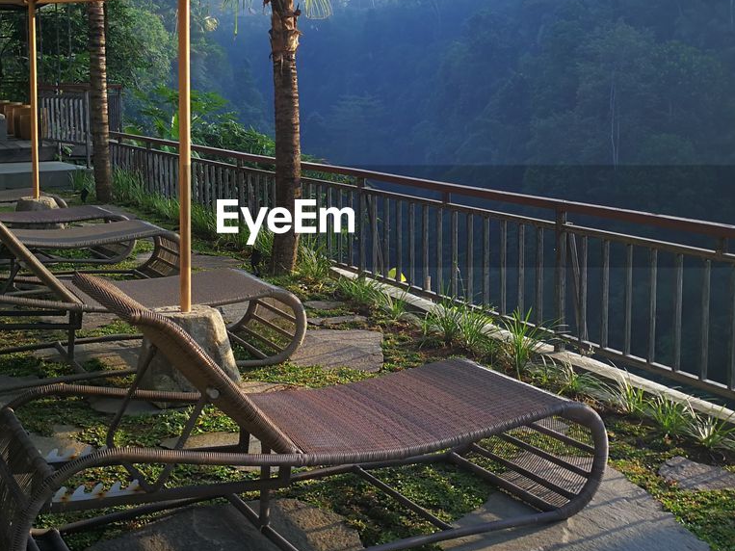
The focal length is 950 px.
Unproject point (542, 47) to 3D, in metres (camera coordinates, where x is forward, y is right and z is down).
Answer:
(60.22, 11.30, -14.68)

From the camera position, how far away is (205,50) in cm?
6221

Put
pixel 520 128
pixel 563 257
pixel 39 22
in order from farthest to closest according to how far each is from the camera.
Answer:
pixel 520 128, pixel 39 22, pixel 563 257

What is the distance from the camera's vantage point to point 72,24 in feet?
86.4

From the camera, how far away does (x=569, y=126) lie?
55.3 meters

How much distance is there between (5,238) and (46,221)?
6.32ft

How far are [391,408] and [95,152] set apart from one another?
378 inches

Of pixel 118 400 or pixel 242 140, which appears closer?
pixel 118 400

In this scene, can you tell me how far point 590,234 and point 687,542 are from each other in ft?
6.80

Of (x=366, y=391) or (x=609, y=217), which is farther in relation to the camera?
(x=609, y=217)

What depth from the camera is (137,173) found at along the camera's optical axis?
1166 centimetres

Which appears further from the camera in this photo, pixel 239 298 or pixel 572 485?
pixel 239 298

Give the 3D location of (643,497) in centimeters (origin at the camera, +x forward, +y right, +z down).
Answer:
(339, 97, 78)

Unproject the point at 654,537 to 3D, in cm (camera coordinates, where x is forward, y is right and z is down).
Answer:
(308, 92, 83)

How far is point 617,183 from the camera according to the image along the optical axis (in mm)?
51216

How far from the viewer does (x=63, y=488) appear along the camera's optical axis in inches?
112

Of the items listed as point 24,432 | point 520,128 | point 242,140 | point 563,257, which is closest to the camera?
point 24,432

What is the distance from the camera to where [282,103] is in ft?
24.1

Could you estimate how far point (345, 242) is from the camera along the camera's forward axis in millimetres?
7541

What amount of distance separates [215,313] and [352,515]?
1327 mm

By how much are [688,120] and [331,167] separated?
158 feet

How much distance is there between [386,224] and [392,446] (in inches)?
159

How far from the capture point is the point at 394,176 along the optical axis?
20.6 ft
